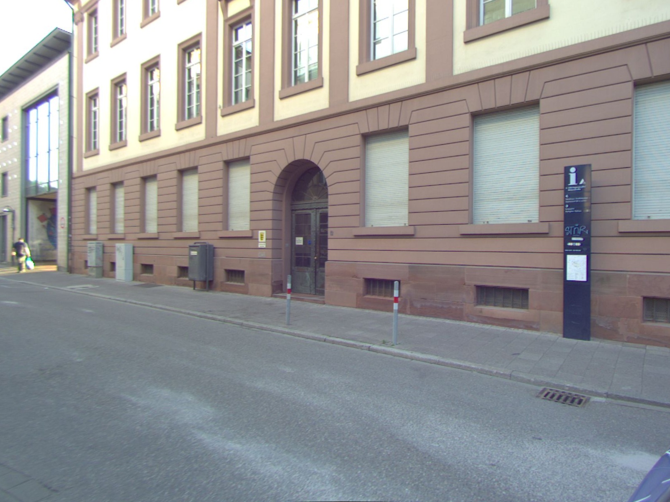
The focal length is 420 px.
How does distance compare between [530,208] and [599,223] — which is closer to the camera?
[599,223]

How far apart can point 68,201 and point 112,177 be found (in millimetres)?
5001

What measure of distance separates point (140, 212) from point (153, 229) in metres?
0.95

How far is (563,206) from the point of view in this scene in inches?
283

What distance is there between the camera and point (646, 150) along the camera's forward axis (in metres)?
6.61

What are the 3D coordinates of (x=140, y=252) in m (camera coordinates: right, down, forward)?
(-7.72, 0.04, 16.73)

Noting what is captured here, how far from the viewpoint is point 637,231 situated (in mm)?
6503

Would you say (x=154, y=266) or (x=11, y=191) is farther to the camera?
(x=11, y=191)

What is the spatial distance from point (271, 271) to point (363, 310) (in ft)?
11.7

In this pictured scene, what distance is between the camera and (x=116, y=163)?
17.9 meters

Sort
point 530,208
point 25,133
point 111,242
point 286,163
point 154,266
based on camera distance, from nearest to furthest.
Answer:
1. point 530,208
2. point 286,163
3. point 154,266
4. point 111,242
5. point 25,133

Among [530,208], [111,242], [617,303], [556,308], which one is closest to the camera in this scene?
[617,303]

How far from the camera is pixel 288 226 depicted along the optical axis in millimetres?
12255

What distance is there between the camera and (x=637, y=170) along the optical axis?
6.72m

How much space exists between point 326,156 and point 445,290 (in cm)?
450

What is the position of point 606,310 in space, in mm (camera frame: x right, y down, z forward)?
(4485, 940, 6753)

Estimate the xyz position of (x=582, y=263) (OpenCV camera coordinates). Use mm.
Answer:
(4103, 207, 6783)

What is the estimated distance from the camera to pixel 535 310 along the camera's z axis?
7439 mm

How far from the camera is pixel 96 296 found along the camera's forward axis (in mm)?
12991

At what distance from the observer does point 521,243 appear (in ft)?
25.1

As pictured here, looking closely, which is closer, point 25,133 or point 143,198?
point 143,198

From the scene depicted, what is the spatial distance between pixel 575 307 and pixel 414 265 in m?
3.19

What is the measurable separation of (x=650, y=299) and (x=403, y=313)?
4380mm
